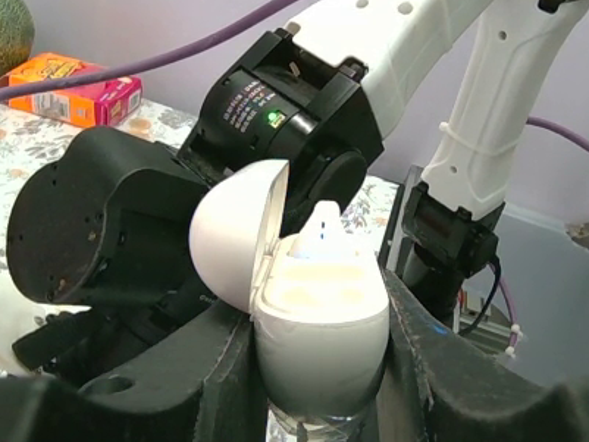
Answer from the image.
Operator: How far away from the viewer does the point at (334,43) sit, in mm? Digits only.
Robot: 272
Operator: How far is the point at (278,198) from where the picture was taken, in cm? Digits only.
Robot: 12.3
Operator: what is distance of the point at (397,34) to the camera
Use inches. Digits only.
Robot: 10.5
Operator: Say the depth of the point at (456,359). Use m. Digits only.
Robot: 0.086
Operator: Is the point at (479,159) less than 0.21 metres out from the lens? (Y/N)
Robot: N
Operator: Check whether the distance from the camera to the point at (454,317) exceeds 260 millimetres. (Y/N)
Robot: Y
